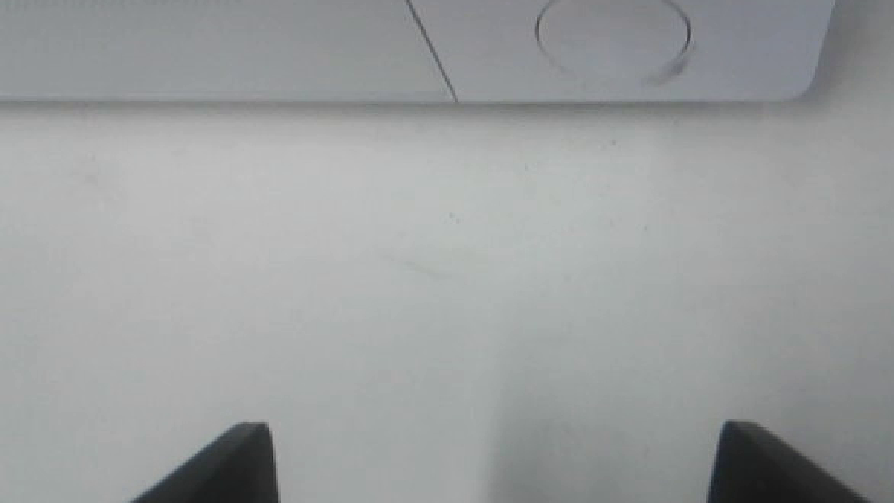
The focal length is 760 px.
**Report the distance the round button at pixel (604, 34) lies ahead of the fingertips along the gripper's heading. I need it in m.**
0.080m

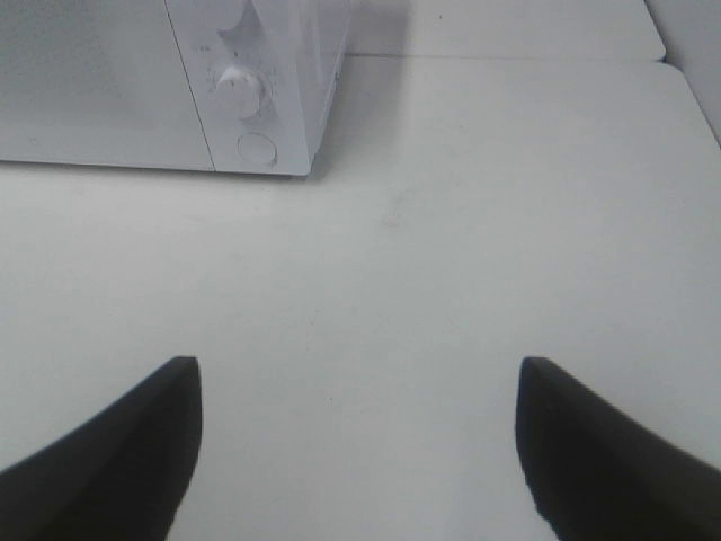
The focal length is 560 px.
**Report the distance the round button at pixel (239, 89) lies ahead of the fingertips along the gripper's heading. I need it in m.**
0.364m

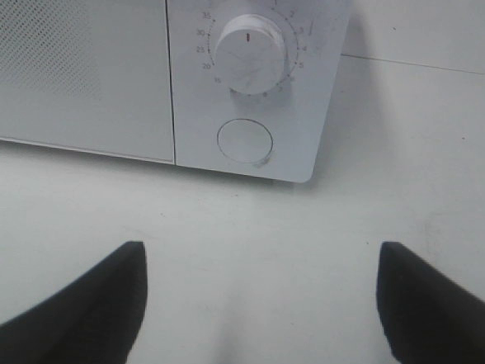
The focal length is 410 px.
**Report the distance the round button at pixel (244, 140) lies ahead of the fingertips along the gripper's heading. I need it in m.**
0.149m

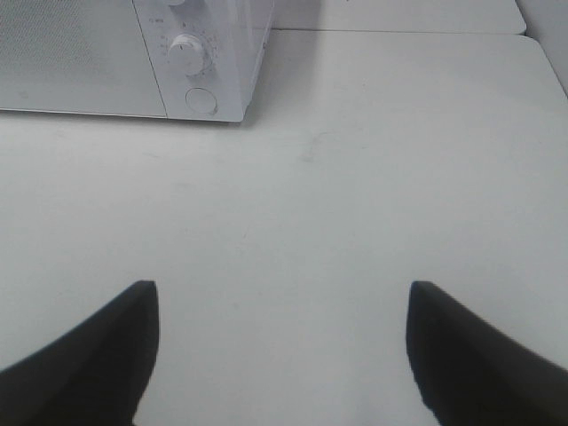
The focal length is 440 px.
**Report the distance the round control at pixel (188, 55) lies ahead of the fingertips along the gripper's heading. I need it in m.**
0.367m

